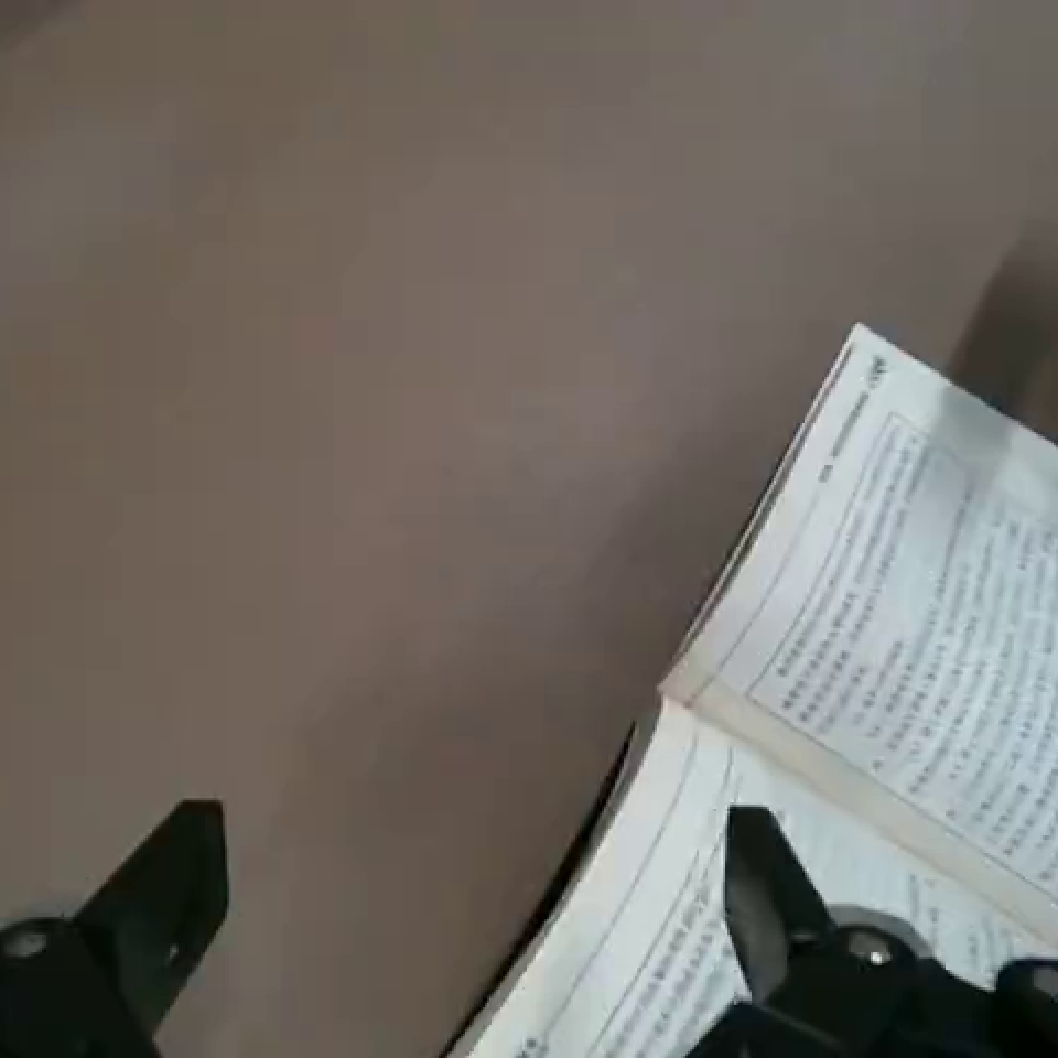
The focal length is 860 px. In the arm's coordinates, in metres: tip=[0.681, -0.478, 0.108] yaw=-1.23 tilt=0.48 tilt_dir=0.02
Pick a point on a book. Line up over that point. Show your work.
Book: at (979, 737)
Where the gripper would land: (446, 821)
Offset right in the picture ≈ 0.168 m
Offset up in the picture ≈ 0.027 m
Picture right, in the arm's axes = (cos(yaw), sin(yaw)) = (cos(-1.23), sin(-1.23)) = (0.334, -0.942)
Picture up, in the arm's axes = (-sin(yaw), cos(yaw)) = (0.942, 0.334)
Move = offset right * picture right + offset up * picture up = 0.168 * (0.334, -0.942) + 0.027 * (0.942, 0.334) = (0.082, -0.149) m
Goal = tip + move = (0.681, -0.478) + (0.082, -0.149) = (0.763, -0.627) m
Distance to move = sqrt(0.082^2 + (-0.149)^2) = 0.170 m
Already lined up (within 0.02 m)? 0.170 >= 0.02, so no
